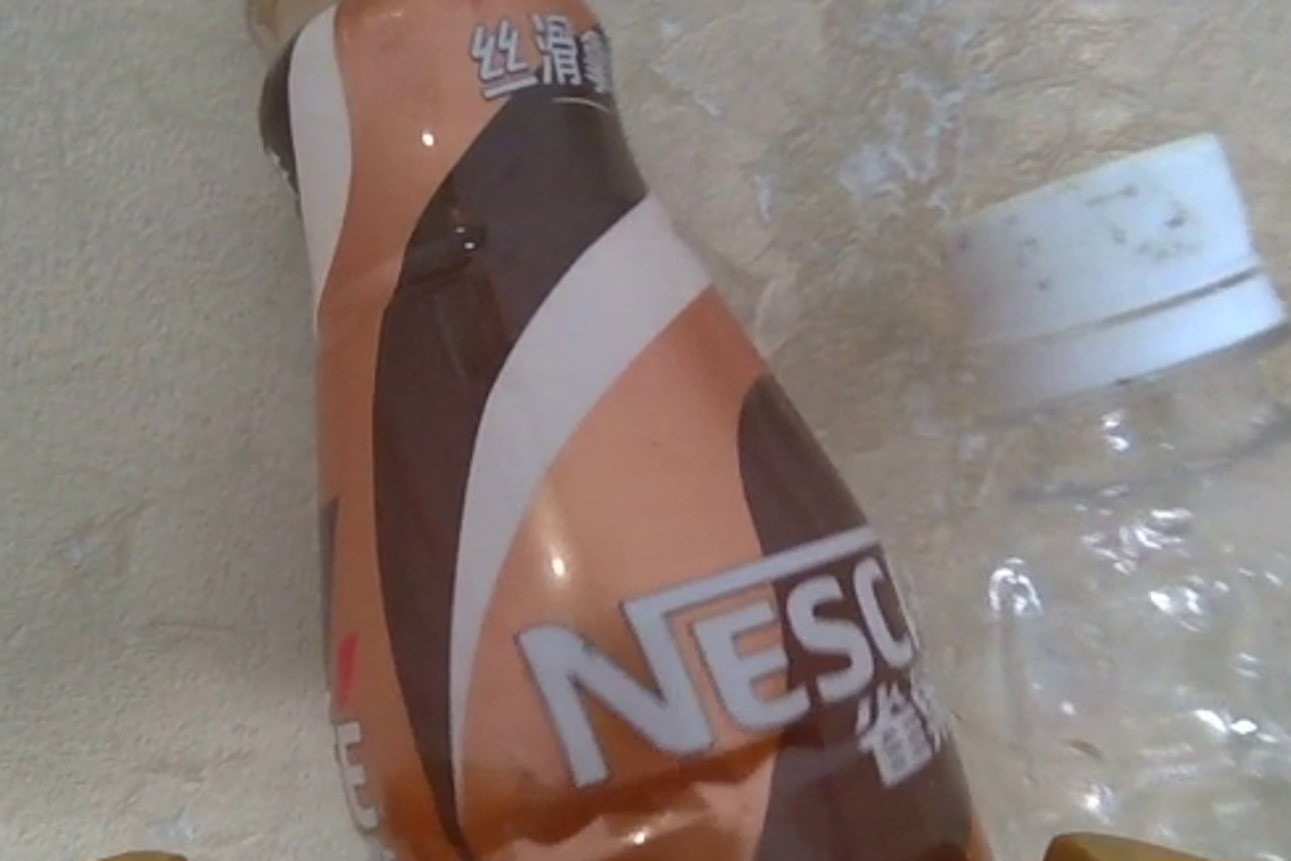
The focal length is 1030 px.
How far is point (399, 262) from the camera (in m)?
0.09
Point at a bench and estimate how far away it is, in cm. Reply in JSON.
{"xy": [6, 415], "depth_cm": 11.9}
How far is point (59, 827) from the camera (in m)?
0.12
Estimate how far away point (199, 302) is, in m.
0.12
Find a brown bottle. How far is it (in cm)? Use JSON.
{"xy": [613, 653], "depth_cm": 7.7}
